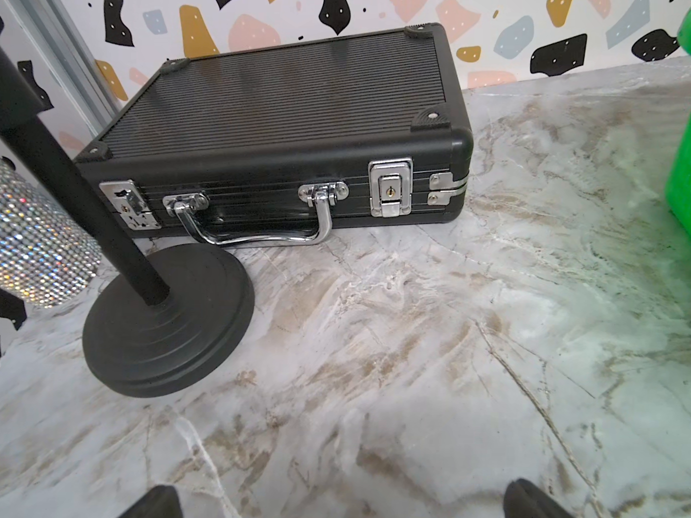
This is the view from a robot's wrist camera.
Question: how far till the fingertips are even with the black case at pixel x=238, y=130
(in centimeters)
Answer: Roughly 21.1cm ahead of the tips.

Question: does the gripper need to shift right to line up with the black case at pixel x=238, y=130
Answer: no

